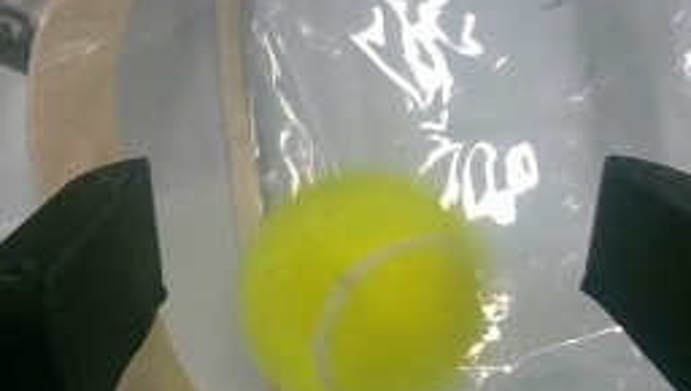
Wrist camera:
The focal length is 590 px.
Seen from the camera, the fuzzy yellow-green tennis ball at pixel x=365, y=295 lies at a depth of 252 mm.
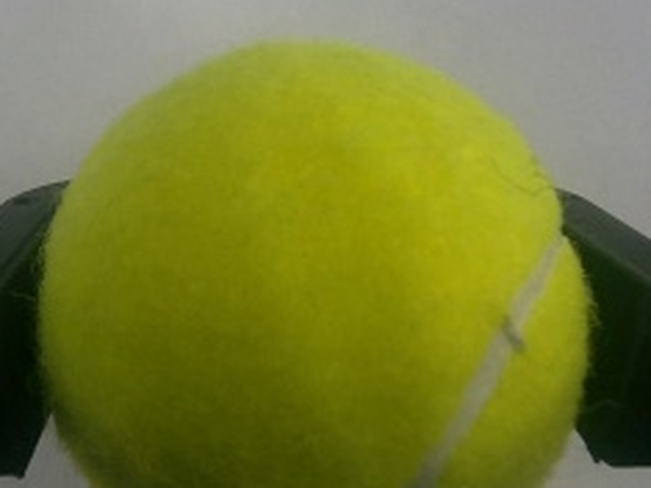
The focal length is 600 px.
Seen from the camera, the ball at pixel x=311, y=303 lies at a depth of 62 mm.
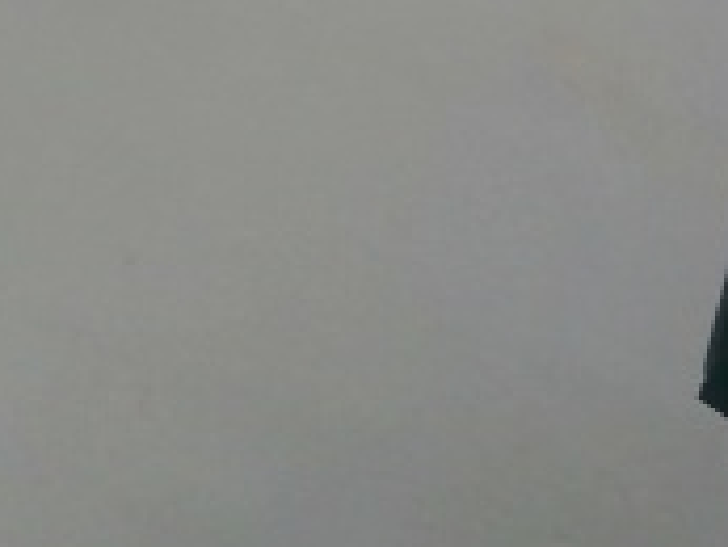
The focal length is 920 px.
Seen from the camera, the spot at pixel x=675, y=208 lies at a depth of 228 mm.
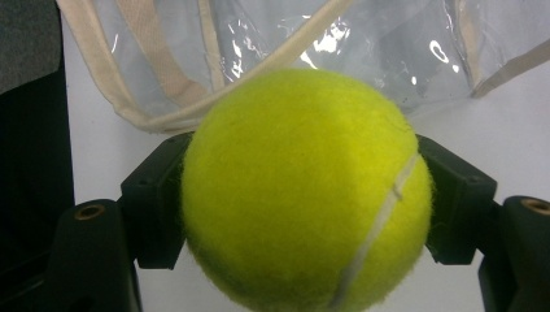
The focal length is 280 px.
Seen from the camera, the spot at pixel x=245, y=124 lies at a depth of 72 mm.
